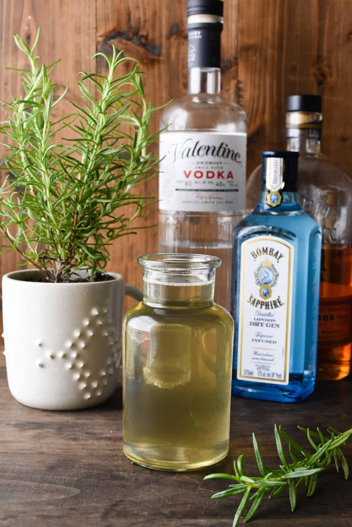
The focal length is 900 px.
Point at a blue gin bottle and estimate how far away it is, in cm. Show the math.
Pixel: (276, 290)
Edge pixels: (274, 400), (280, 151)
Span in the image = sqrt((280 - 274)**2 + (400 - 151)**2) = 249 px
Physical span ~ 20.4 cm
Distance from the camera = focal length * physical span / span in the image = 900 * 20.4 / 249 = 73.7 cm
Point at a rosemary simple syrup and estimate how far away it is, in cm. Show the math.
Pixel: (177, 377)
Edge pixels: (175, 468), (189, 255)
Span in the image = sqrt((189 - 175)**2 + (468 - 255)**2) = 213 px
Physical span ~ 14.7 cm
Distance from the camera = focal length * physical span / span in the image = 900 * 14.7 / 213 = 62.1 cm
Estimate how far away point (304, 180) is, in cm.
81.3
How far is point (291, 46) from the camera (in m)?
0.856
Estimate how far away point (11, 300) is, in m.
0.697
